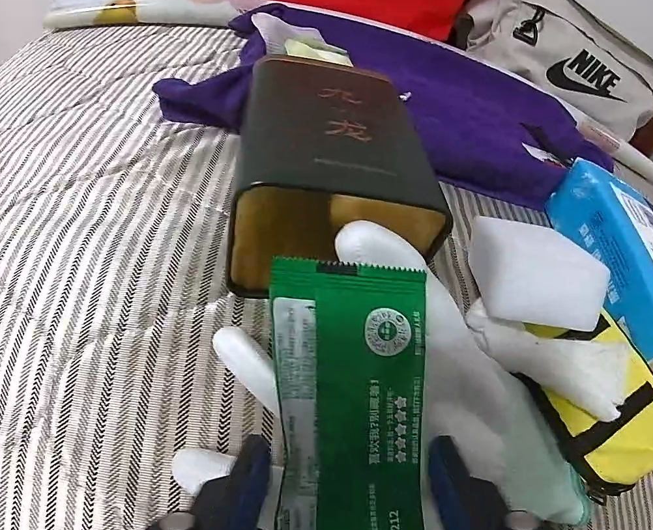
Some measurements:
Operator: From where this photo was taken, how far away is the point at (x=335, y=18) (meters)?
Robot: 0.354
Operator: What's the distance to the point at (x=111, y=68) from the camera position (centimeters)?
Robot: 28.3
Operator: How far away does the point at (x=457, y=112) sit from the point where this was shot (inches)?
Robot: 13.6
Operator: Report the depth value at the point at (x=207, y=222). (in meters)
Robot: 0.191
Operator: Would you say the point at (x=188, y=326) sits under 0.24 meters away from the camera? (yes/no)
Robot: Yes.
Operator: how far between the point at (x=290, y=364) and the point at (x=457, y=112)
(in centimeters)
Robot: 31.6
